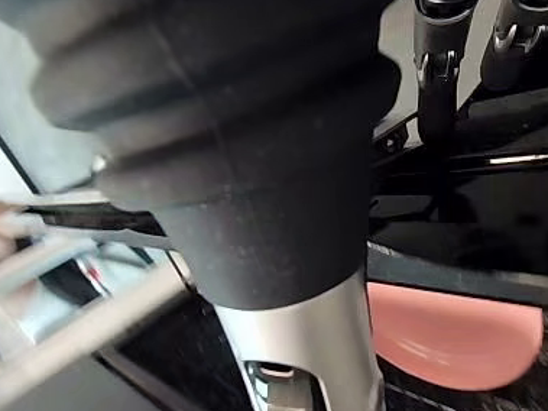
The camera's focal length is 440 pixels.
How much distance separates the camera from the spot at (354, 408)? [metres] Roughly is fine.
0.08 m
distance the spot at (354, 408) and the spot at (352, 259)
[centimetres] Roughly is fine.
3 cm
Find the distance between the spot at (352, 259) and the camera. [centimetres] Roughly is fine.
7 cm
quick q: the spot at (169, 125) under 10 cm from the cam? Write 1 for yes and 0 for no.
1
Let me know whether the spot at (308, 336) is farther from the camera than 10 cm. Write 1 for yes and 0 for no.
0
